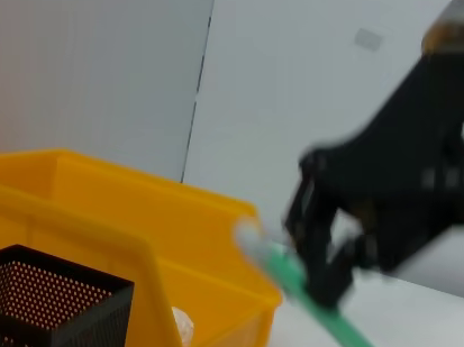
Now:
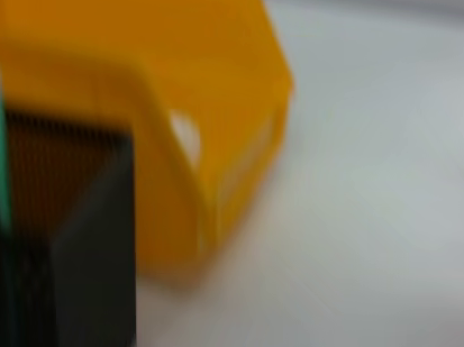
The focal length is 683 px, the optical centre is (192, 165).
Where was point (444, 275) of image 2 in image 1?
out of view
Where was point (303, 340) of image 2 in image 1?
out of view
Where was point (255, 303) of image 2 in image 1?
out of view
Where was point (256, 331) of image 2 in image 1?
out of view
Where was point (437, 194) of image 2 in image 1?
out of view
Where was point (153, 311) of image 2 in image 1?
out of view
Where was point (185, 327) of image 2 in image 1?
out of view
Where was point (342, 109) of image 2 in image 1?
out of view
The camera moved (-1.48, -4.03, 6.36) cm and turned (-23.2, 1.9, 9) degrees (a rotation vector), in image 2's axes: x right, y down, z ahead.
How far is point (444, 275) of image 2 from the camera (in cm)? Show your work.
In image 1: out of view, so can't triangulate
Depth: about 33.9 cm
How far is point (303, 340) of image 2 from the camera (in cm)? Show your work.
In image 1: out of view, so can't triangulate
Depth: about 30.0 cm
